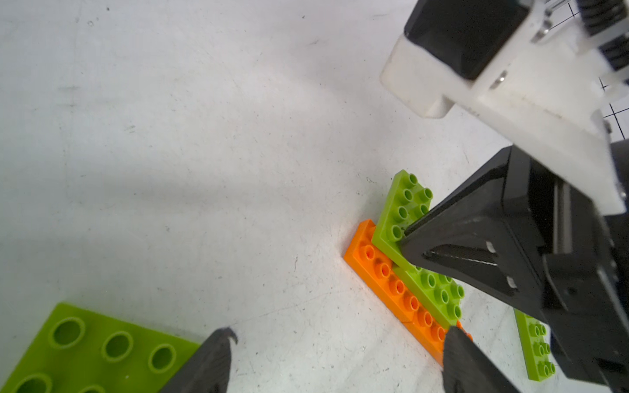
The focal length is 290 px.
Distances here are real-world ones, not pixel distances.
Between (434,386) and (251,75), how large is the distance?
237 millimetres

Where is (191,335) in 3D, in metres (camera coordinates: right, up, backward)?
(-0.054, -0.057, -0.136)

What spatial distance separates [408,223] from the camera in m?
0.20

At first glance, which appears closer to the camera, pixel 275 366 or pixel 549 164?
pixel 549 164

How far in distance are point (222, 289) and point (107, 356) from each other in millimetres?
49

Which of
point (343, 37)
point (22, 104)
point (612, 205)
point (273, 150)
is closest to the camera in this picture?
point (612, 205)

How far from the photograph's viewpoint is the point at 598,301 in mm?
88

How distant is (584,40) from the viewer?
0.08 m

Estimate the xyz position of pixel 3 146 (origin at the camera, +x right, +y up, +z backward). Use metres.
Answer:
(-0.117, 0.018, -0.113)

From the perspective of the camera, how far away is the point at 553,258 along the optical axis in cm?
9.2

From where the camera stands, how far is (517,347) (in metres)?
0.29

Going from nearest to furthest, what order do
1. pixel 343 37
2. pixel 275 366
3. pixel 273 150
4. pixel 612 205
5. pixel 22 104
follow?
pixel 612 205
pixel 22 104
pixel 275 366
pixel 273 150
pixel 343 37

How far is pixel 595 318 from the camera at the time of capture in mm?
94

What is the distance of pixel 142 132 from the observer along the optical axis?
0.14 m

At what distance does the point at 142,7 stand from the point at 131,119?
0.207 ft

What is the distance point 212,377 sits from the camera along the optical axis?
0.09 meters

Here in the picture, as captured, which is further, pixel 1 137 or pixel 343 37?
pixel 343 37

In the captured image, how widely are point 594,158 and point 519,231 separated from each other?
0.115 ft

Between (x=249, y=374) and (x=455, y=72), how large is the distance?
15.1 centimetres

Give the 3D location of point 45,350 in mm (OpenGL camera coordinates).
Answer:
(-88, -47, -103)

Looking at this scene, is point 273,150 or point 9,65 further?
point 273,150

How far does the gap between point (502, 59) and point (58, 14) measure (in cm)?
18.5

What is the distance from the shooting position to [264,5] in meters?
0.21
